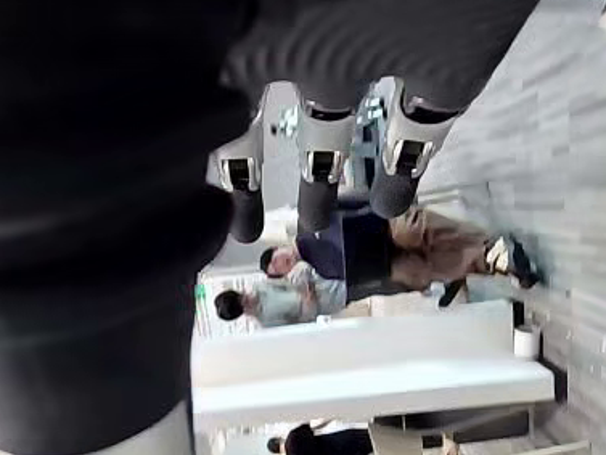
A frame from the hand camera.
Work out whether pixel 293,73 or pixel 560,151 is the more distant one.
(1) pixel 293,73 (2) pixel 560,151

(2) pixel 560,151

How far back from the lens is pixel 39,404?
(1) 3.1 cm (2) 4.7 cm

(2) 4.7 cm

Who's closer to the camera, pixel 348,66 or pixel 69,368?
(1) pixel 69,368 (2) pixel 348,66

(1) pixel 69,368

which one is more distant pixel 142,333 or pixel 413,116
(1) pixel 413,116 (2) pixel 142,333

(1) pixel 413,116

